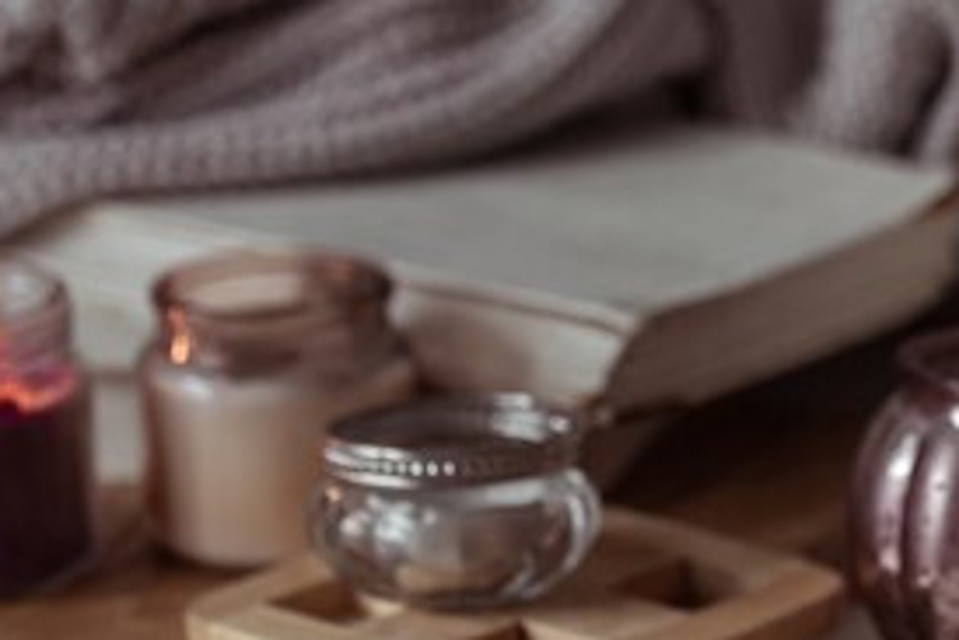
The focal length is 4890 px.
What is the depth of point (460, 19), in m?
1.270
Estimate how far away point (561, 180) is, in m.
1.252
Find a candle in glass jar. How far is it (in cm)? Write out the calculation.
Pixel: (257, 396)
Edges: (187, 557), (323, 257)
Size in the image = sqrt((323 - 187)^2 + (557 - 257)^2) = 329 px
Physical size ≈ 7.6 cm
Depth = focal length * physical size / size in the image = 4890 * 7.6 / 329 = 113.0 cm
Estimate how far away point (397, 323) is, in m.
1.163
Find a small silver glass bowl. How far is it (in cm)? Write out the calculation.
Pixel: (456, 501)
Edges: (313, 508), (596, 498)
Size in the image = sqrt((596 - 313)^2 + (508 - 498)^2) = 283 px
Physical size ≈ 6.1 cm
Depth = focal length * physical size / size in the image = 4890 * 6.1 / 283 = 105.4 cm
